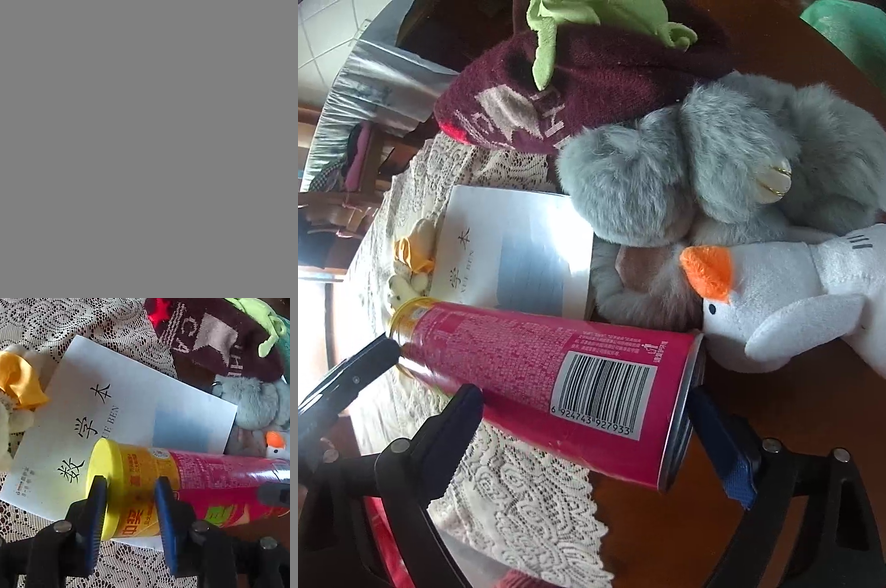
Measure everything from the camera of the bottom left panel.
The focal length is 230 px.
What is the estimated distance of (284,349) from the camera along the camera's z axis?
1.737 ft

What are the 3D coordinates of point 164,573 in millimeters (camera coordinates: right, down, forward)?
(20, 122, 188)

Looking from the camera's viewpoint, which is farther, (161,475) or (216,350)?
(216,350)

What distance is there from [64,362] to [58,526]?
160mm

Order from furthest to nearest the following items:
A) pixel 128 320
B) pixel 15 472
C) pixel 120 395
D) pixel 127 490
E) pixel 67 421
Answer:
pixel 128 320 > pixel 120 395 > pixel 67 421 > pixel 15 472 > pixel 127 490

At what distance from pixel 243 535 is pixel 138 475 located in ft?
0.613

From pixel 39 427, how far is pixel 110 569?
13.2 centimetres

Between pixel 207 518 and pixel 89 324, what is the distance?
211 mm

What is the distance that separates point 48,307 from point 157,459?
20.3 cm

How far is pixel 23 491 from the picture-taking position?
15.2cm

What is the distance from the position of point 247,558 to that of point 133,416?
0.159 metres

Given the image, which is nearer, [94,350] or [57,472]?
[57,472]

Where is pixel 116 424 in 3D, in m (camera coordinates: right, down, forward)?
(-0.024, -0.016, 0.199)

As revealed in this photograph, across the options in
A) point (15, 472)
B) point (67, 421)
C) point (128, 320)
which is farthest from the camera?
point (128, 320)

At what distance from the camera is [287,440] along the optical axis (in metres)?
0.243

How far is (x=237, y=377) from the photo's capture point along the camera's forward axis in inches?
8.83

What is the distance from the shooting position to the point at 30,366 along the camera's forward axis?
14.8cm

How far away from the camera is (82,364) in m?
0.199

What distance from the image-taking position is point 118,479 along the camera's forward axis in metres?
0.120

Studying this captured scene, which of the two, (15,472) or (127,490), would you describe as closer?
(127,490)

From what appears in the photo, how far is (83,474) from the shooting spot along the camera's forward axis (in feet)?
0.575

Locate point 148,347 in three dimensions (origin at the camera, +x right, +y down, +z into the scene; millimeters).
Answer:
(4, -105, 237)

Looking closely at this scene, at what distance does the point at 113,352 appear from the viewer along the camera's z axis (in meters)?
0.217
